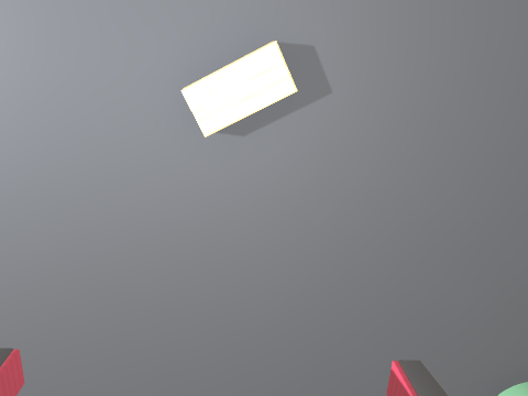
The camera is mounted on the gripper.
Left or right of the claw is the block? right
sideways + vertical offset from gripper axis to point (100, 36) 0.095 m to the left / 0.098 m up
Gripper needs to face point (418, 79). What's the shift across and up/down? 0.162 m to the right / 0.065 m up
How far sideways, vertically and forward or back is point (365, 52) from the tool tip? 0.116 m to the right / 0.086 m up / 0.262 m forward
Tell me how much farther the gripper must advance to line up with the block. 0.234 m
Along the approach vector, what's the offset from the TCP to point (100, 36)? 0.257 m
